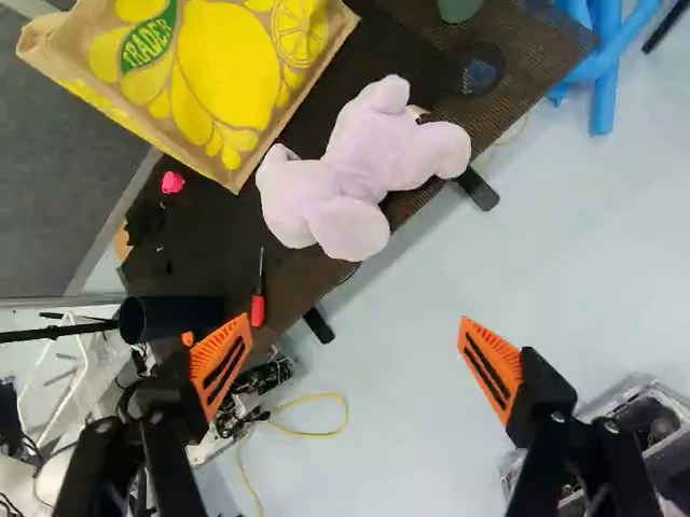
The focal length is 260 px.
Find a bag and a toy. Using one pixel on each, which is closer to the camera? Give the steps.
Bag: at (226, 66), depth ~ 44.4 cm
Toy: at (360, 162), depth ~ 33.2 cm
Depths: 33.2 < 44.4
Closer: toy
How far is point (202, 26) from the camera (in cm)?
40.4
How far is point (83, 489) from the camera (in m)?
0.079
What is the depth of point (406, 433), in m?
1.021
